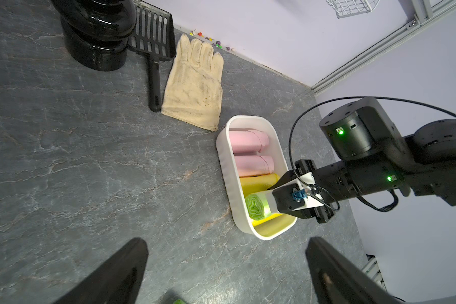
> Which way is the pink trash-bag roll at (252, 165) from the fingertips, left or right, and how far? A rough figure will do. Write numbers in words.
seven centimetres to the right
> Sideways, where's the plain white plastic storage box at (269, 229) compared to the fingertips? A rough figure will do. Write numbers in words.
ten centimetres to the right
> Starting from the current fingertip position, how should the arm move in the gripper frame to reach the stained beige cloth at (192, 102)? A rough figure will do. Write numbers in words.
seven centimetres to the left / zero centimetres up / thirty-four centimetres forward
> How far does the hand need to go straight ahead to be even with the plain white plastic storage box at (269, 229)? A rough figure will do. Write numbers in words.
eighteen centimetres
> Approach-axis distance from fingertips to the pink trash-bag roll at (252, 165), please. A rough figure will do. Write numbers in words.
twenty-seven centimetres
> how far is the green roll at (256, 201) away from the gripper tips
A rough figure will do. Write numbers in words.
twenty-three centimetres
